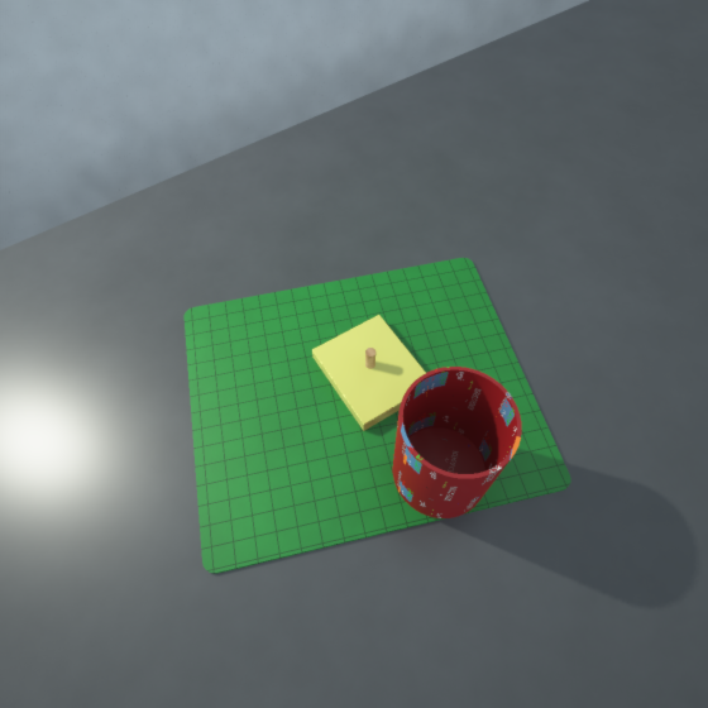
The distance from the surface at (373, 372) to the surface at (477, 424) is 10.1 cm.
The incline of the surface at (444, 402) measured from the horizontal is 89°.
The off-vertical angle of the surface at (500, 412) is 1°.
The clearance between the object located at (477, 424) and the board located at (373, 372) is 2.4 cm.
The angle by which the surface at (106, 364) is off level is 0°.
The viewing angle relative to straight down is 31°.
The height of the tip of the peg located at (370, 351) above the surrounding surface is 2.1 cm.
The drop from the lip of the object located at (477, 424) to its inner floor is 9.5 cm.
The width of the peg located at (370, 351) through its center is 0.9 cm.
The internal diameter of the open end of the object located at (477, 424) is 7.3 cm.
